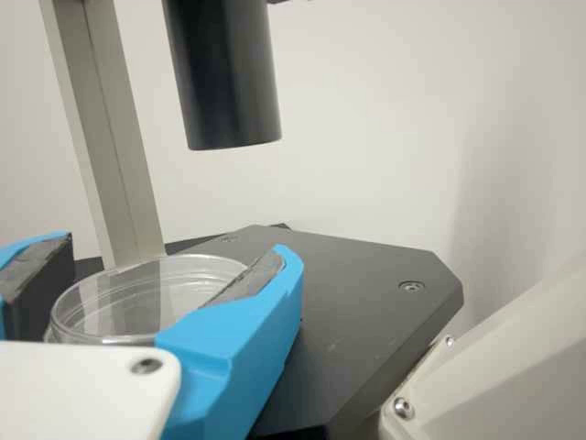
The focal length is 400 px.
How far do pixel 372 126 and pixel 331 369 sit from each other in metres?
0.605

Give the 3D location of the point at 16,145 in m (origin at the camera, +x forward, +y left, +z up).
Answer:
(0.916, 0.628, 0.167)

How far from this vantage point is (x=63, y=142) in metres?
0.932

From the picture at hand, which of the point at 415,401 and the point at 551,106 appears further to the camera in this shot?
the point at 551,106

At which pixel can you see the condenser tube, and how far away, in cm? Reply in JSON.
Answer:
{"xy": [225, 73], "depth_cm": 16.4}

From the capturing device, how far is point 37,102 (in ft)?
2.947

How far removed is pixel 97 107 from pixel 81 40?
0.040 meters

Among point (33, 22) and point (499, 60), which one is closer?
point (499, 60)

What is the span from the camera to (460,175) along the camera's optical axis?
1.983 feet

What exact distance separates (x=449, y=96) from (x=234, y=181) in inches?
19.70

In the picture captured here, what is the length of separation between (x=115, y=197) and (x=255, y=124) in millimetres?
154

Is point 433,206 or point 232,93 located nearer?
point 232,93

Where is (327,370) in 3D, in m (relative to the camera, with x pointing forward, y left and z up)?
(0.128, -0.011, -0.048)

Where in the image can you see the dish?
(136, 297)

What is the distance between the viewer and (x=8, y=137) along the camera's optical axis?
0.909 meters

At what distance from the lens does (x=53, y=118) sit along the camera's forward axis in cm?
91.4

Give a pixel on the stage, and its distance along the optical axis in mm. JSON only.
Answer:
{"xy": [366, 293], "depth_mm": 168}

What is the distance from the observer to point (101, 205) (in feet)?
0.898

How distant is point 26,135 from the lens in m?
0.913

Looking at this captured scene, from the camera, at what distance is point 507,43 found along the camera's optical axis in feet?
1.800
